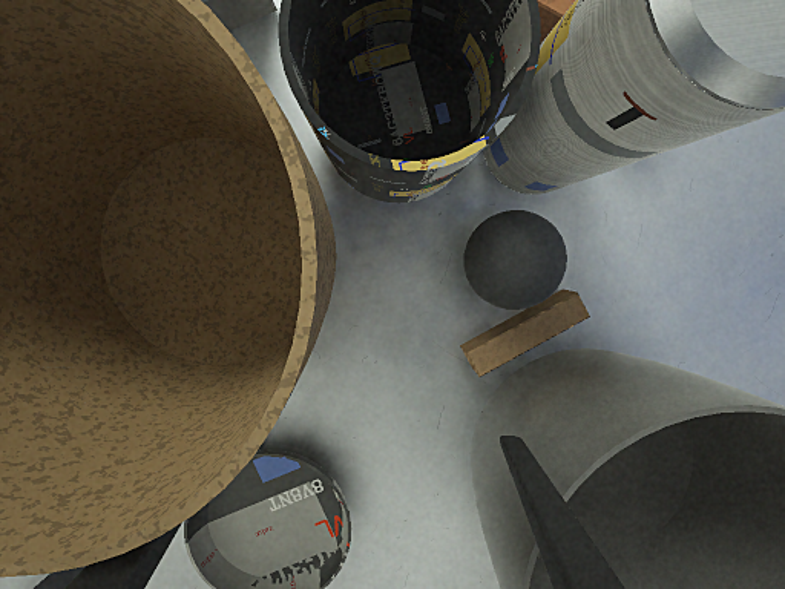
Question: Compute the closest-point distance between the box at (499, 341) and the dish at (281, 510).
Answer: Roughly 0.09m

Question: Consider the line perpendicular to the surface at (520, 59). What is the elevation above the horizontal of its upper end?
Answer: Roughly 0 deg

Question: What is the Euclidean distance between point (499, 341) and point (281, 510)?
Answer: Roughly 0.15m

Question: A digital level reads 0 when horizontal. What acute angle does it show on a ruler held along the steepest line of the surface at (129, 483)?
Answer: Roughly 87 deg

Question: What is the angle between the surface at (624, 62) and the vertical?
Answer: Roughly 0 deg

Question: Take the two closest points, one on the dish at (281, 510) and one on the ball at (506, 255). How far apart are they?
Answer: Roughly 0.12m

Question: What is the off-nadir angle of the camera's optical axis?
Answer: Roughly 6 deg

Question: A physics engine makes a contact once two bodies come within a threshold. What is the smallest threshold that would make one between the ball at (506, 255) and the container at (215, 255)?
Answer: Roughly 0.06m

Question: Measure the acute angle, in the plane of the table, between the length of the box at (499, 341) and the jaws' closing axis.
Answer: Roughly 29 deg

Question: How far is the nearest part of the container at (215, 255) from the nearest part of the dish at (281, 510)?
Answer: Roughly 0.04m

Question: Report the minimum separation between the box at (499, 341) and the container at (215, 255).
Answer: Roughly 0.07m

